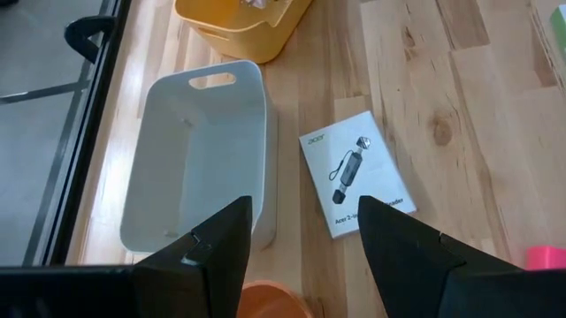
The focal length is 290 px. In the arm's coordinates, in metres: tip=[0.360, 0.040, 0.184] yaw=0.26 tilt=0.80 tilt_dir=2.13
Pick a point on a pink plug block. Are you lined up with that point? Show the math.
Pink plug block: pixel (545, 256)
Spot straight below the gripper: (355, 255)
Offset right in the picture ≈ 0.145 m
Offset up in the picture ≈ -0.008 m
Picture right, in the arm's axes = (cos(yaw), sin(yaw)) = (cos(0.26), sin(0.26)) = (0.966, 0.257)
Picture up, in the arm's axes = (-sin(yaw), cos(yaw)) = (-0.257, 0.966)
Move = offset right × picture right + offset up × picture up = 0.145 × (0.966, 0.257) + (-0.008) × (-0.257, 0.966) = (0.142, 0.030) m
Target = tip + move = (0.360, 0.040) + (0.142, 0.030) = (0.502, 0.070) m
Length of the move = √(0.142² + 0.030²) = 0.145 m
Lined up (within 0.02 m)? 0.145 ≥ 0.02, so no
